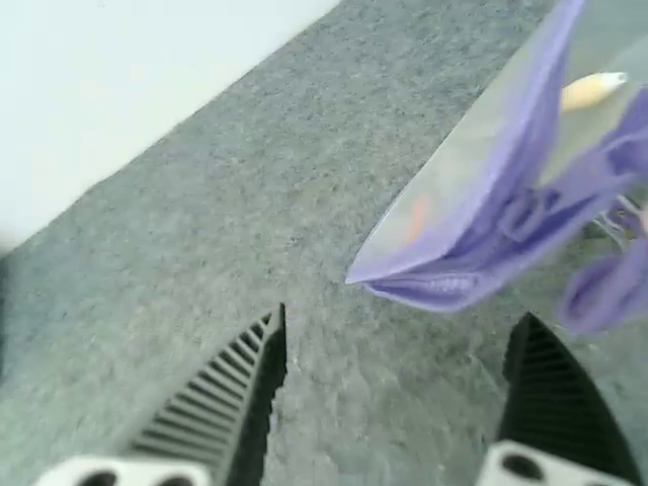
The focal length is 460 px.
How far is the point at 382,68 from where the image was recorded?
0.396m

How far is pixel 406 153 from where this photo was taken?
0.340m

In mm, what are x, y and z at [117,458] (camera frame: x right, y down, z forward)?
(-33, 35, 75)

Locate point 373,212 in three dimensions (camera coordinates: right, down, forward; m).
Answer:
(0.036, -0.023, 0.325)

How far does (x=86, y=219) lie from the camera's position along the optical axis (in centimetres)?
44.6

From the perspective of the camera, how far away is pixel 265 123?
418mm

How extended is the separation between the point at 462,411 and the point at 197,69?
15.09 inches

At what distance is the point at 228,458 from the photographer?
0.257ft

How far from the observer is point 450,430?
0.781 feet

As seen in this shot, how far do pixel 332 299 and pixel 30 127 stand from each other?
321mm

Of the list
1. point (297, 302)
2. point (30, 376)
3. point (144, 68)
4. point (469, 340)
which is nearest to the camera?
point (469, 340)

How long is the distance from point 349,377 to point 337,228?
0.108 meters

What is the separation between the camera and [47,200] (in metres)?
0.455

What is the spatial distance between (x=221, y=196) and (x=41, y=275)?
194 mm

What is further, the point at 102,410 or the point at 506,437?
the point at 102,410

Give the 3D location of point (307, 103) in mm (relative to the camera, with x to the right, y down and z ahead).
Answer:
(-13, -126, 410)

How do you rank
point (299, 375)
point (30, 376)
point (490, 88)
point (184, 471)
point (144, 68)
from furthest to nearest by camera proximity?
point (144, 68) → point (30, 376) → point (490, 88) → point (299, 375) → point (184, 471)

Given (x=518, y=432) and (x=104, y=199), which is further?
(x=104, y=199)

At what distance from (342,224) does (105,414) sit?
215mm

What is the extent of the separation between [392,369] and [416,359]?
0.049ft

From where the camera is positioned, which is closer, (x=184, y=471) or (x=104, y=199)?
(x=184, y=471)

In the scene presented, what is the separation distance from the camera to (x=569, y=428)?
0.083 m

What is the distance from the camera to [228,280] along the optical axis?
343mm
